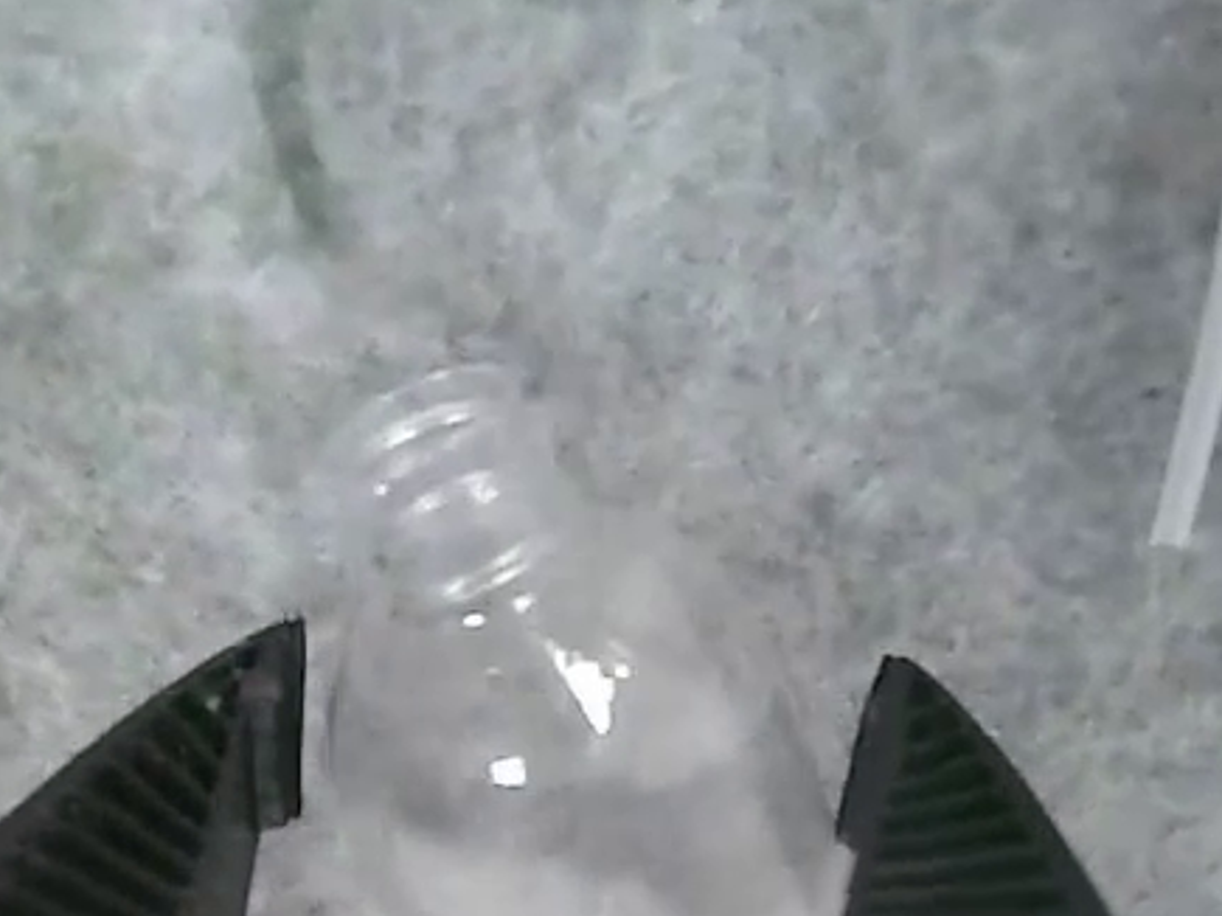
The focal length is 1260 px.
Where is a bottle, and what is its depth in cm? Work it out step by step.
Position in the image: (591, 819)
Edges: (384, 895), (718, 678)
Size in the image = sqrt((718 - 384)^2 + (895 - 678)^2) = 398 px
True size: about 4.8 cm
Distance = focal length * true size / size in the image = 1260 * 4.8 / 398 = 15.2 cm
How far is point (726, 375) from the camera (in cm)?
12.8
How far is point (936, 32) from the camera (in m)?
0.114
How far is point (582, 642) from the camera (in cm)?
14.0
